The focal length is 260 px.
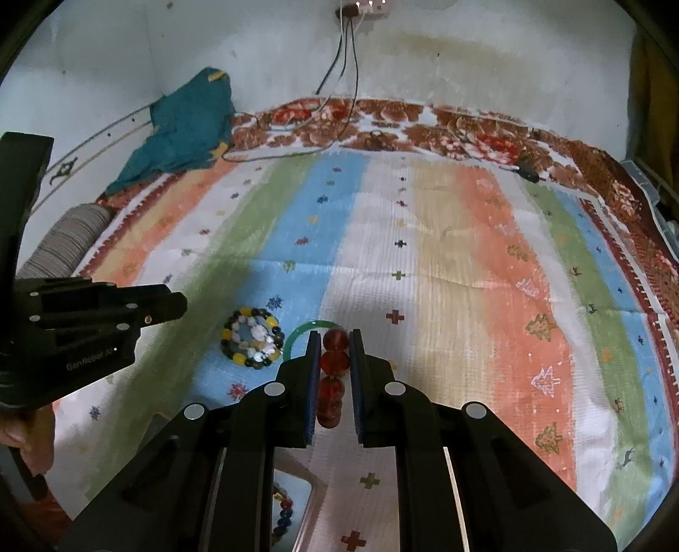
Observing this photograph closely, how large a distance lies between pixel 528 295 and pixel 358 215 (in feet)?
0.934

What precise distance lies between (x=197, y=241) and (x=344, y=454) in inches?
15.17

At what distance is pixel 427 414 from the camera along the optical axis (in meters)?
0.066

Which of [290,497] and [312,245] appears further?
[312,245]

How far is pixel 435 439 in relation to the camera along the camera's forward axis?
0.184 feet

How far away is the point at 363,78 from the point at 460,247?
73.4cm

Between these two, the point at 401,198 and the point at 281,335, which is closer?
the point at 281,335

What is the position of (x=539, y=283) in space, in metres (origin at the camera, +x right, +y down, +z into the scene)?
(0.285, 0.008, 0.291)

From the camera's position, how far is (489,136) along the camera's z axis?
0.602m

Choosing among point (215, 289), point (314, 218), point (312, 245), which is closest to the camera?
point (215, 289)

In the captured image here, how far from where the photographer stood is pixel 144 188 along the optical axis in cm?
59.8

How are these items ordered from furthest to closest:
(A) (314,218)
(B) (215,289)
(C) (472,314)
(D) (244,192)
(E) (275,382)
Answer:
1. (D) (244,192)
2. (A) (314,218)
3. (B) (215,289)
4. (C) (472,314)
5. (E) (275,382)

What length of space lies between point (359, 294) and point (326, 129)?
61.6 centimetres

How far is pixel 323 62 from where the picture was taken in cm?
67.7

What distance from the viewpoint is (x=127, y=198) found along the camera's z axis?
56.5 centimetres

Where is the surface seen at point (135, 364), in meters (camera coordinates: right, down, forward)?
(-0.253, 0.108, 0.238)

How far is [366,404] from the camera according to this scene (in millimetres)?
75

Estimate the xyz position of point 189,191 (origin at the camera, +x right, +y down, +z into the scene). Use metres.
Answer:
(-0.360, -0.208, 0.533)

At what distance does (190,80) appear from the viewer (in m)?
0.740

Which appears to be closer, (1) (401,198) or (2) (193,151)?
(1) (401,198)

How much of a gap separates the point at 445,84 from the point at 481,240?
2.193ft

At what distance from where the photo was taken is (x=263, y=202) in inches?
18.12

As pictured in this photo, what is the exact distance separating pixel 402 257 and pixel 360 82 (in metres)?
0.747
